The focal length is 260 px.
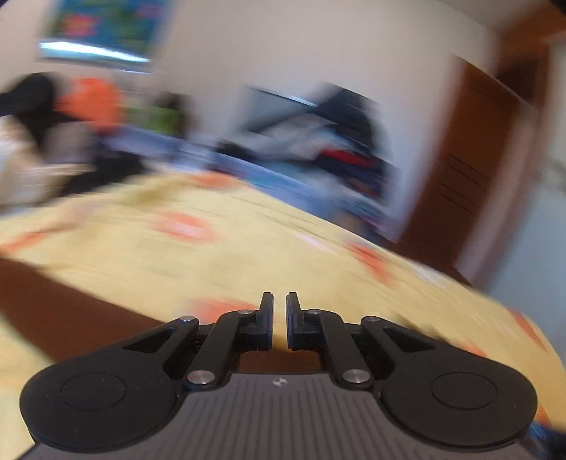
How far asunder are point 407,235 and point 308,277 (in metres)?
2.219

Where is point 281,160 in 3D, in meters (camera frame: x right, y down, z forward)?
(0.015, -0.530, 1.789)

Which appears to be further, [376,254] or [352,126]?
[352,126]

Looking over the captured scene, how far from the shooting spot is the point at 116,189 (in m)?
0.419

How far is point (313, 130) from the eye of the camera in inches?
68.03

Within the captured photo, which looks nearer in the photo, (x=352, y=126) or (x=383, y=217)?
(x=352, y=126)

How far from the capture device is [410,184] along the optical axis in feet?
7.155

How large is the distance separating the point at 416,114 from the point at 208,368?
2.542 m

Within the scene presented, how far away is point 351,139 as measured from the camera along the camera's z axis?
1.724 meters

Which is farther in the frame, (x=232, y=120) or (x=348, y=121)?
(x=232, y=120)

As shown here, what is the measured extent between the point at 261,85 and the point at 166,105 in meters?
0.960

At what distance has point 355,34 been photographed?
1818 millimetres

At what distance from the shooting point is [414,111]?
195.8 cm

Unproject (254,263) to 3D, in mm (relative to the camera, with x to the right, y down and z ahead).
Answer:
(-37, 40, 406)

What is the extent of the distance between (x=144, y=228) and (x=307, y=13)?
2.594 meters

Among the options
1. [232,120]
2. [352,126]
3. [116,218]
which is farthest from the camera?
[232,120]

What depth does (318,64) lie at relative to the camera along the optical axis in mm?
2002

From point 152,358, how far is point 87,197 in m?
0.439

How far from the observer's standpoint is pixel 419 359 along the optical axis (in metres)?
0.062

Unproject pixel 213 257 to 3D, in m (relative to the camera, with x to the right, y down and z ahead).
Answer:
(-0.097, 0.029, 0.386)

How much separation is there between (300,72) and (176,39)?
1301mm

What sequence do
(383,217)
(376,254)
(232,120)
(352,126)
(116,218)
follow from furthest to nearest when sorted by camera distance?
(232,120), (383,217), (352,126), (376,254), (116,218)

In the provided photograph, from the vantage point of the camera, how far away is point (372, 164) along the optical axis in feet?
6.291
